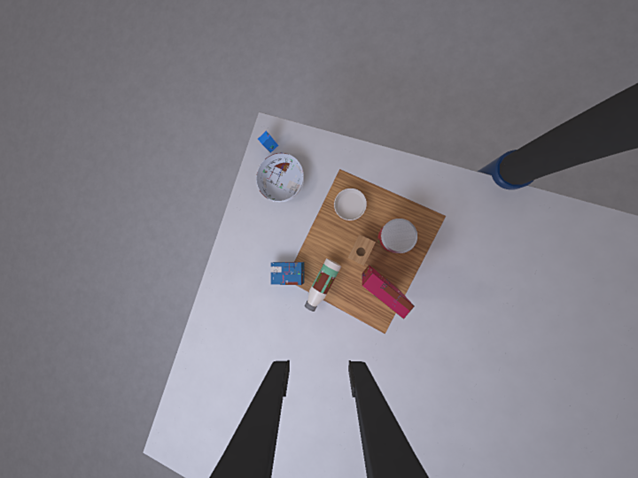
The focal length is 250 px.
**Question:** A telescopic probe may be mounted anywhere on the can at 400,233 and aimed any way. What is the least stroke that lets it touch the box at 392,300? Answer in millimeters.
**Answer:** 54 mm

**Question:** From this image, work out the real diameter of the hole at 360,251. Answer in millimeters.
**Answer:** 21 mm

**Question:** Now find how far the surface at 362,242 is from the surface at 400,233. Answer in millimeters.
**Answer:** 94 mm

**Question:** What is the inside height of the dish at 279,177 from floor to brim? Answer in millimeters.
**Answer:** 40 mm

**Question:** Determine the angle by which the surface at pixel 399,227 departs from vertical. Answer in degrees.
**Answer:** 90°

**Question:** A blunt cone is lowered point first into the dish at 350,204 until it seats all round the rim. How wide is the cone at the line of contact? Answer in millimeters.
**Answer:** 78 mm

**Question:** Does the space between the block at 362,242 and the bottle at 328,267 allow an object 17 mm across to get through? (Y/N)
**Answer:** Y

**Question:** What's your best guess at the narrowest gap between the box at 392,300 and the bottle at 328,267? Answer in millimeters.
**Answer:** 54 mm

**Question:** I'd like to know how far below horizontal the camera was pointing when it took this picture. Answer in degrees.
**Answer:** 80°

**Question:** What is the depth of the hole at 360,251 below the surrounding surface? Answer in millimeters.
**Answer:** 18 mm

